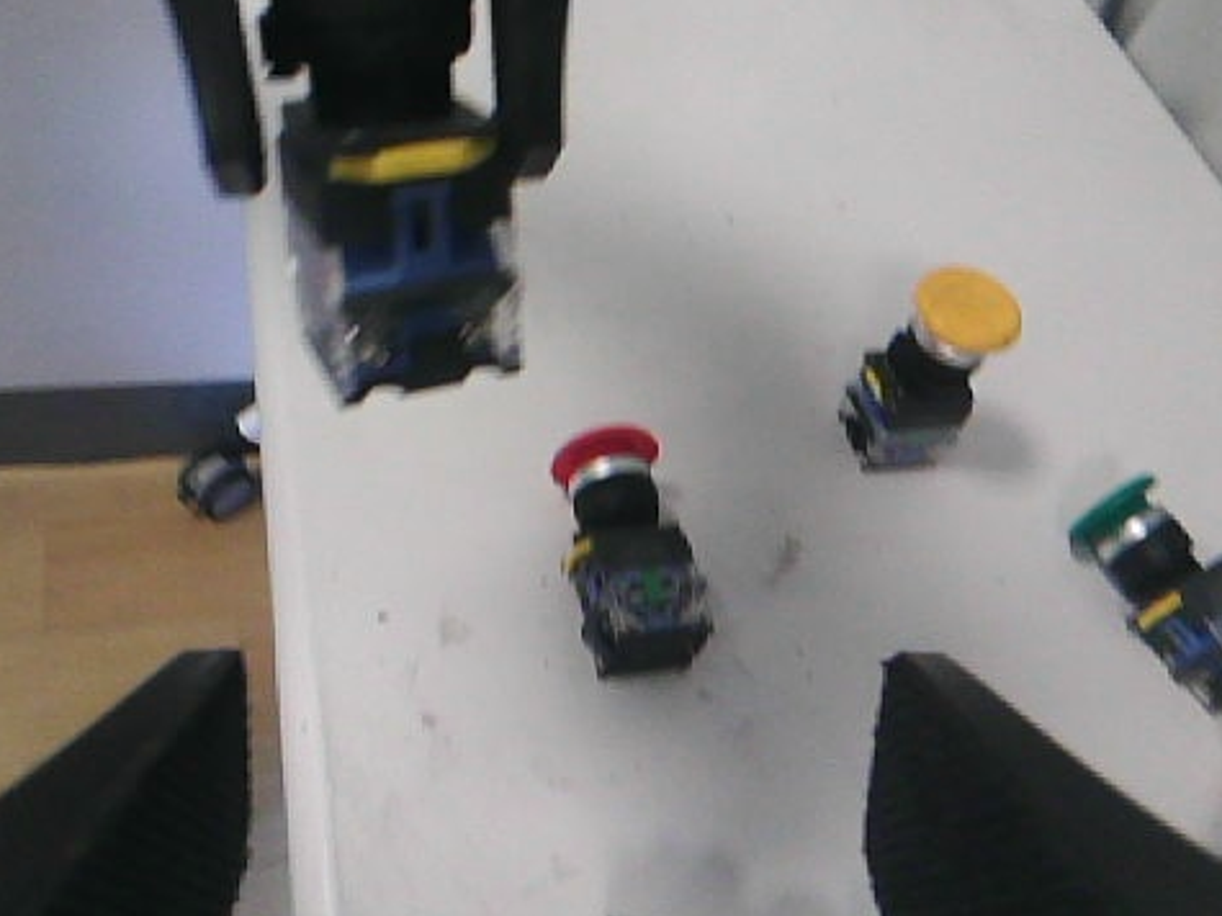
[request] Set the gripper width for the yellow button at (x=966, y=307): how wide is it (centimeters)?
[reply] Somewhere near 3.7 centimeters.
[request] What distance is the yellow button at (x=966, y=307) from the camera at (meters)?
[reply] About 0.448 meters from the camera.
